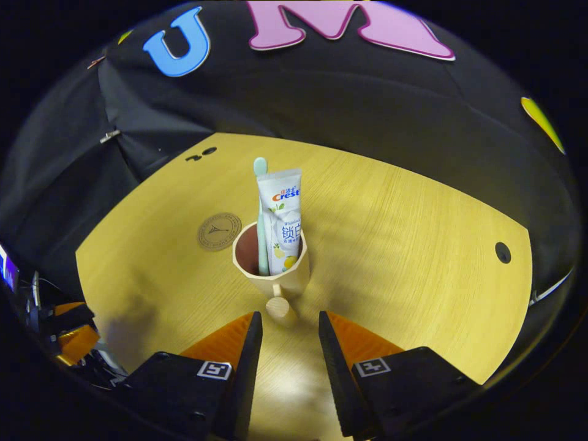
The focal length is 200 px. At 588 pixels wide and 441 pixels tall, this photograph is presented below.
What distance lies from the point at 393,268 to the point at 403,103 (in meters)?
0.32

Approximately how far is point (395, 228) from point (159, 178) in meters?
0.69

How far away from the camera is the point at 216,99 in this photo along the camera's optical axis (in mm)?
479

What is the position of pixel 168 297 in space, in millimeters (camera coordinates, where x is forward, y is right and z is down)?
(251, -205, 143)

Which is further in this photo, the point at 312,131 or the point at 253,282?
the point at 312,131

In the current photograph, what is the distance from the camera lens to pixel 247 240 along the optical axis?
0.696ft

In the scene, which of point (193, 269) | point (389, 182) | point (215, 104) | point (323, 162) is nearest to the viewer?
point (193, 269)

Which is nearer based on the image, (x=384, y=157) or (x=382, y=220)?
(x=382, y=220)

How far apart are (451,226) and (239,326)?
367 millimetres

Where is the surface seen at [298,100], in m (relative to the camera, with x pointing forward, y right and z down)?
(0.364, 0.013, -0.305)

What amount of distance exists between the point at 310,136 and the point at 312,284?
0.41m

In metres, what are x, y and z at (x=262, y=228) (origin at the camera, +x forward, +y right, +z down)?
(0.198, -0.032, 0.009)

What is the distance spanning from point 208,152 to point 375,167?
0.52 m

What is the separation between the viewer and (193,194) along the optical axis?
0.43 m

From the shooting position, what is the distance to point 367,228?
0.982ft

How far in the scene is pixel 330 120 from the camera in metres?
0.38

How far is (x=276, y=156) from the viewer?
0.49 meters

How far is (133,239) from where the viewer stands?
357 millimetres

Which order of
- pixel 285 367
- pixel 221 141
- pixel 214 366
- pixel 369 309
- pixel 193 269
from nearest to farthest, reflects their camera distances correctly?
pixel 214 366, pixel 285 367, pixel 369 309, pixel 193 269, pixel 221 141

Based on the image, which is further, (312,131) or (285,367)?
(312,131)

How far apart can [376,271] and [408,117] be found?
0.31m

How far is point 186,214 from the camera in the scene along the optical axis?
0.39 m

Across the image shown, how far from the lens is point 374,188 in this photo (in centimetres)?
35.9
